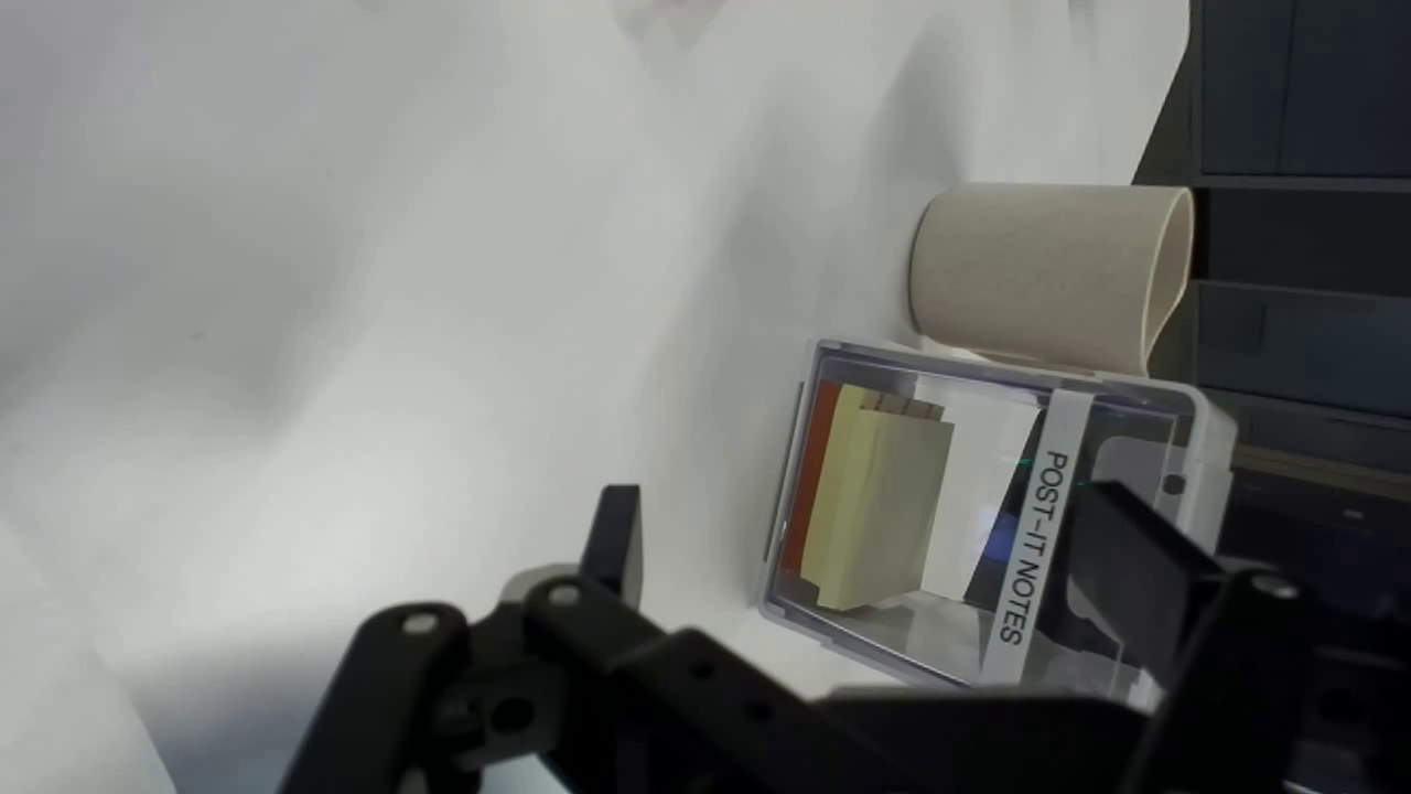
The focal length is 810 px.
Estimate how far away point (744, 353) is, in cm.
28.6
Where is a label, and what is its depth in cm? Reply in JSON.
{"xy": [1065, 420], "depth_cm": 25.4}
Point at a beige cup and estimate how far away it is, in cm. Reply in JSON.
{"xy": [1051, 263], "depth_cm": 33.1}
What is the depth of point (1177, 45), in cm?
70.7
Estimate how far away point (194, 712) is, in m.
0.16
